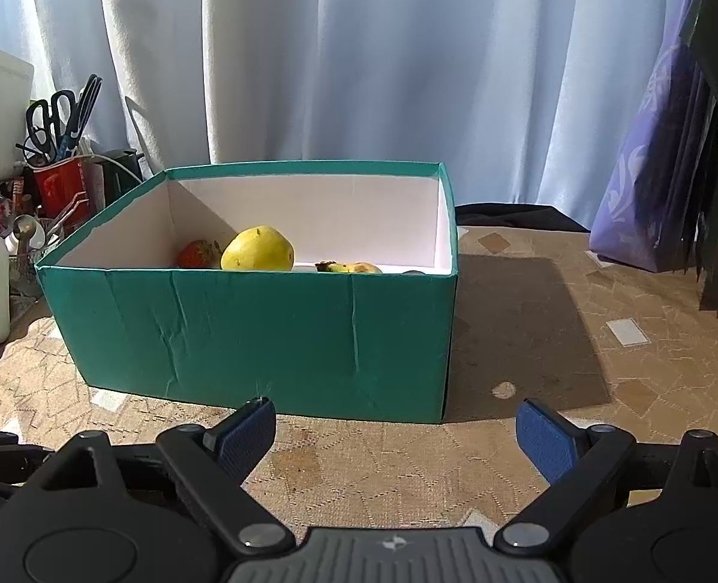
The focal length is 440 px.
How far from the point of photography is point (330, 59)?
518 millimetres

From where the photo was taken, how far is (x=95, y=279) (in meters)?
0.25

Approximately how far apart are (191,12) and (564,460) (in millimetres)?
619

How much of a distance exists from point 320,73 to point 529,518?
1.879ft

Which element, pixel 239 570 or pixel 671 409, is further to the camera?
pixel 671 409

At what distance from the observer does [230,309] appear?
0.802 feet

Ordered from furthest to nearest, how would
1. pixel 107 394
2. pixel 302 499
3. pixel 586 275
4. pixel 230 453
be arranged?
pixel 586 275 > pixel 107 394 > pixel 302 499 > pixel 230 453

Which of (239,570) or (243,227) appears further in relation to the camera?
(243,227)

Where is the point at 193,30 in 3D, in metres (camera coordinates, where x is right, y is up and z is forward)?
(-0.223, 0.341, 0.487)

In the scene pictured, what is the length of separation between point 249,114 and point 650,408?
1.840 feet

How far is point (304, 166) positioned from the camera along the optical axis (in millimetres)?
409

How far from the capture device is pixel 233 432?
99 millimetres

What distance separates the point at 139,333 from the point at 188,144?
386 millimetres

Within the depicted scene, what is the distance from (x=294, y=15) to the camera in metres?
0.49

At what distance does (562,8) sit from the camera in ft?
1.50

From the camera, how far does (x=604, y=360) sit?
1.039 feet

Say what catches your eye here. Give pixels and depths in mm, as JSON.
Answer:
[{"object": "pale curtain", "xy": [329, 26], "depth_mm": 489}, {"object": "yellow pear-ish fruit", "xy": [258, 251], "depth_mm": 384}, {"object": "red fruit", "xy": [198, 255], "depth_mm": 441}, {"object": "teal box", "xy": [269, 337], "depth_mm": 252}]

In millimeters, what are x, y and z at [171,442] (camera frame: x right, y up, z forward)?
(-40, -31, 84)
